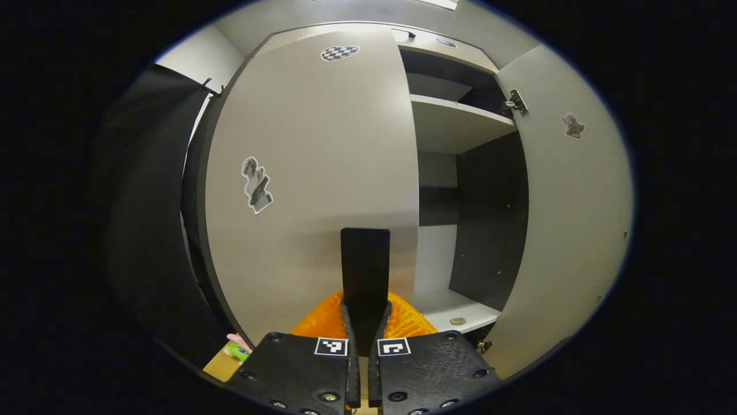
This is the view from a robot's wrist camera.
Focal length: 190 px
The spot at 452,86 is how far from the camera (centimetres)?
around 32.1 centimetres

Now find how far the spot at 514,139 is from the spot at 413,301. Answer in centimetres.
around 53.0 centimetres

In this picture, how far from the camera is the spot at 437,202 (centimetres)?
around 50.8 centimetres

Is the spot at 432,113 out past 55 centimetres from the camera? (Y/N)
N

